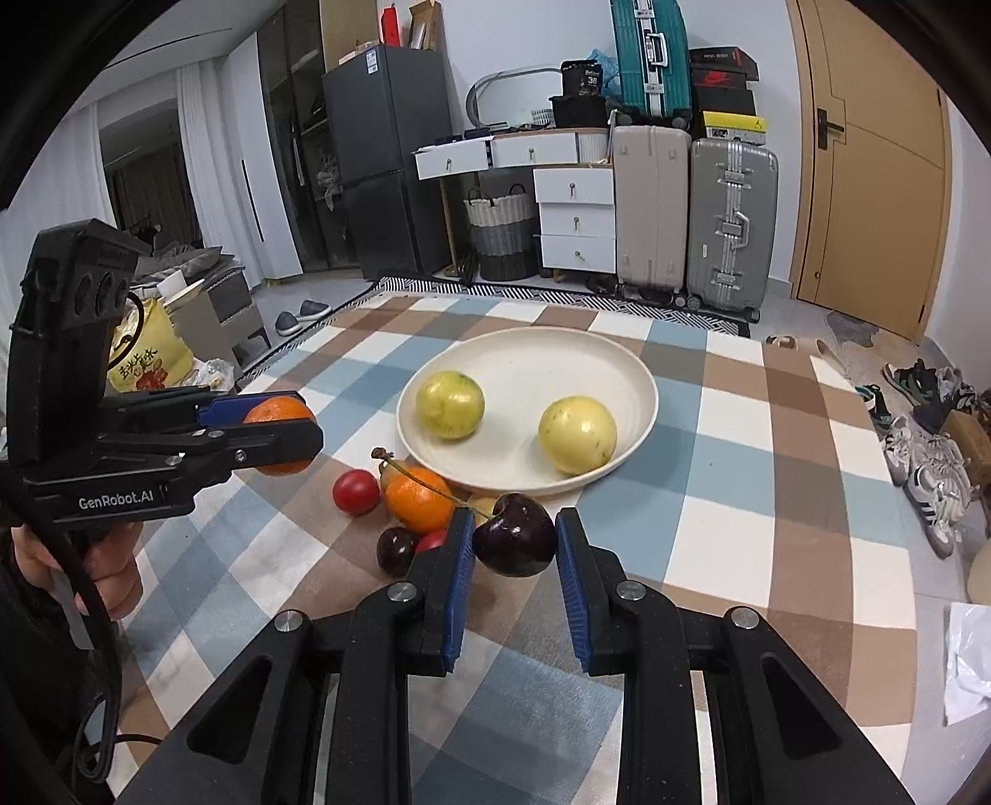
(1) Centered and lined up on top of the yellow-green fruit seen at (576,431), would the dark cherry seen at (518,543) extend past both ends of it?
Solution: no
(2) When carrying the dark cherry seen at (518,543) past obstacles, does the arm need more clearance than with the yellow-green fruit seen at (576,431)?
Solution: no
